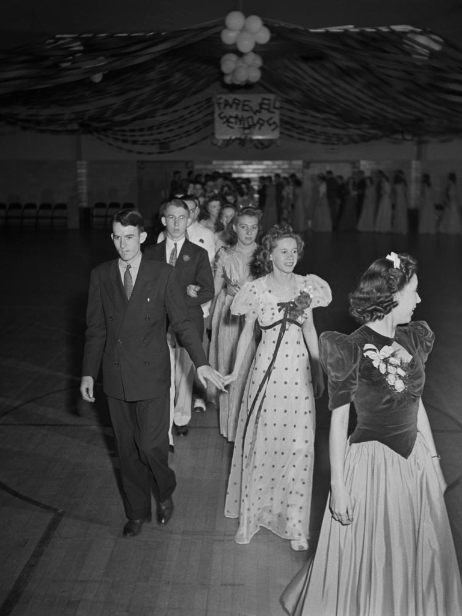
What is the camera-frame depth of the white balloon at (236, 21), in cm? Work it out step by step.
Opposite edges: (224, 20), (245, 20)
Real span parallel to the image plane ≈ 25.3 cm
Span in the image = 245 - 224 = 21 px
Focal length ≈ 790 px
Distance = focal length · real span / span in the image = 790 · 25.3 / 21 = 951.8 cm
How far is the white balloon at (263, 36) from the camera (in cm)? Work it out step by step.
Opposite edges: (263, 26), (263, 44)
Real span parallel to the image plane ≈ 23.4 cm
Span in the image = 44 - 26 = 18 px
Distance = focal length · real span / span in the image = 790 · 23.4 / 18 = 1027.0 cm
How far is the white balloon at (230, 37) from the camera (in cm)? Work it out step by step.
Opposite edges: (220, 33), (239, 33)
Real span parallel to the image plane ≈ 23.5 cm
Span in the image = 239 - 220 = 19 px
Distance = focal length · real span / span in the image = 790 · 23.5 / 19 = 977.1 cm
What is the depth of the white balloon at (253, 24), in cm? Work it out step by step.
Opposite edges: (244, 25), (263, 25)
Real span parallel to the image plane ≈ 23.7 cm
Span in the image = 263 - 244 = 19 px
Distance = focal length · real span / span in the image = 790 · 23.7 / 19 = 985.4 cm
